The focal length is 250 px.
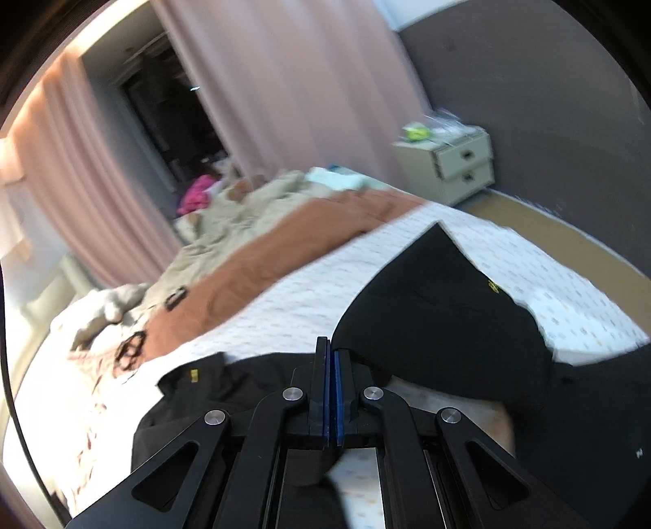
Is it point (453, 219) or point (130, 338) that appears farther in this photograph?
point (130, 338)

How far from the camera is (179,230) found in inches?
51.33

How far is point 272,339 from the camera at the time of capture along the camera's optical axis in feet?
1.713

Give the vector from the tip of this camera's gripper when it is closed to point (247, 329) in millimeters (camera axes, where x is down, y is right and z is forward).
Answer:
(78, -195, 451)

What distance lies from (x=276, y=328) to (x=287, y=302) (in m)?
0.067

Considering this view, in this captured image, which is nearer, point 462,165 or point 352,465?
point 352,465

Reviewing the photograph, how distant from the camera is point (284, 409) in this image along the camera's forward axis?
0.238ft

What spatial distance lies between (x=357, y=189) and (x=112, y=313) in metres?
1.181

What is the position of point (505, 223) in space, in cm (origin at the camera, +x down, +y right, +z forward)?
(-28.3, 86.5, 98.9)

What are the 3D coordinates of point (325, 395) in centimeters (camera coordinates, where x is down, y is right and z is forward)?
(4.0, -0.1, 8.4)

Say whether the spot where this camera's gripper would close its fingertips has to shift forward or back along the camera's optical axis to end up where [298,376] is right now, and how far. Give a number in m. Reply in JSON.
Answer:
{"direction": "back", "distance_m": 0.034}

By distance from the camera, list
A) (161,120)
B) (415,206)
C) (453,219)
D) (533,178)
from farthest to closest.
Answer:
(161,120), (533,178), (415,206), (453,219)

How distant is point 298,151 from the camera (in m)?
1.200

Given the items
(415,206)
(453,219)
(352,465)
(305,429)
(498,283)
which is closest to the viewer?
(305,429)

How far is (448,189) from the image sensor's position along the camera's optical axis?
1.101m

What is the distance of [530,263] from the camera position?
0.340 meters

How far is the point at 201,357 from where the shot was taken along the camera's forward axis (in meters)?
0.580

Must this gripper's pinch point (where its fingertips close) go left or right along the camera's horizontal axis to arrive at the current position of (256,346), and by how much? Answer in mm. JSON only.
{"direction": "left", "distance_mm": 157}

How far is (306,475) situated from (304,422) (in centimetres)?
28.6

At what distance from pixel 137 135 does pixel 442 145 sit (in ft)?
7.836

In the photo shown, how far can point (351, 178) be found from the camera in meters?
0.848

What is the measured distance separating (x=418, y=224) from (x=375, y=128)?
0.915 meters

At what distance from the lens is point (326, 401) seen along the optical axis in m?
0.081

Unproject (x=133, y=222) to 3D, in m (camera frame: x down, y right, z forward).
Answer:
(-0.340, -1.125, 1.112)

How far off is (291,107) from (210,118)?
0.410m

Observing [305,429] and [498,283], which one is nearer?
[305,429]

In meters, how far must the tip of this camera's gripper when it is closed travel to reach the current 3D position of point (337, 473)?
0.257
